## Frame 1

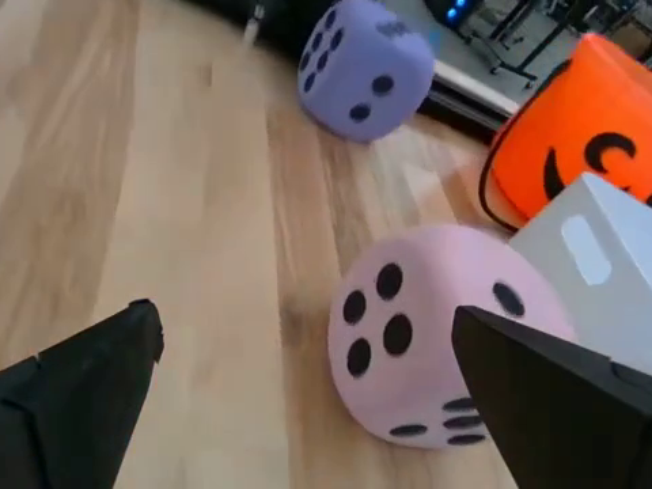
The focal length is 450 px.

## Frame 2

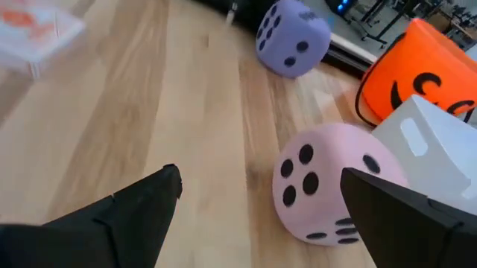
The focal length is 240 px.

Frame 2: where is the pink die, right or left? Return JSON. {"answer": "right"}
